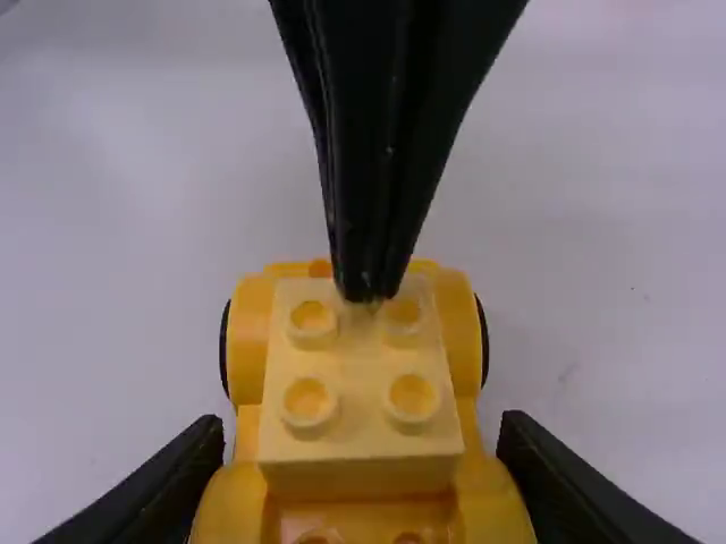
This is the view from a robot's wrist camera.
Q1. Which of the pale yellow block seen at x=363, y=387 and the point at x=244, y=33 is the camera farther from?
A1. the point at x=244, y=33

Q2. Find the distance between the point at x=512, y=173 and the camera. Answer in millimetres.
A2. 180 millimetres

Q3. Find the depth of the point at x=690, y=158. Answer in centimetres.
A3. 18.7 centimetres

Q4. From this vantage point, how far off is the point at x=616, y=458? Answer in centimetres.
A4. 10.9 centimetres

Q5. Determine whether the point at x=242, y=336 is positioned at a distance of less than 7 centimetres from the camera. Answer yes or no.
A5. no

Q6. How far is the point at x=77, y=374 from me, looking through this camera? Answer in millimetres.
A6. 124 millimetres

